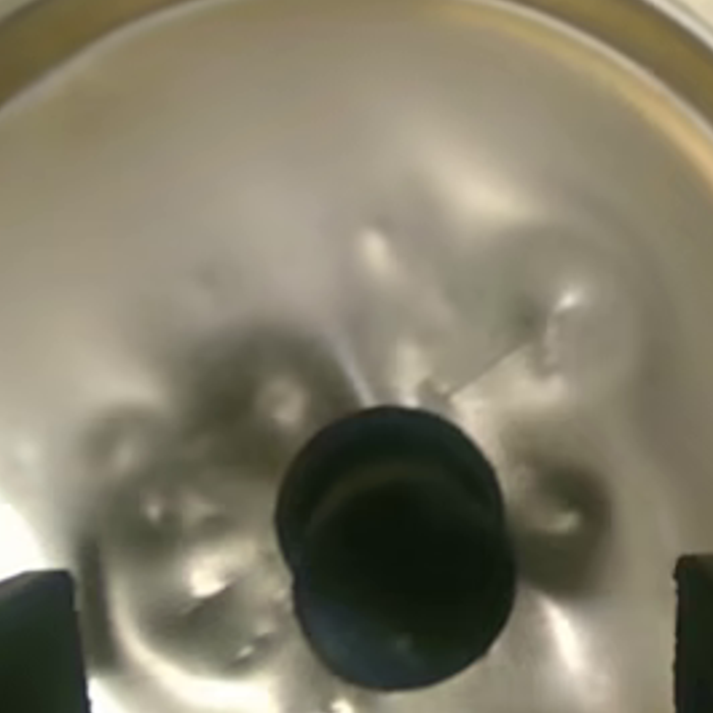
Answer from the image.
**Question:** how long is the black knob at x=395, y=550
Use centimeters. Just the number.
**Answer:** 3.4

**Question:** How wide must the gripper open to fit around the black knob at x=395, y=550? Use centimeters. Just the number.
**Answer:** 2.3

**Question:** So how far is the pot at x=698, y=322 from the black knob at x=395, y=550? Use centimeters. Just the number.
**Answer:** 5.6

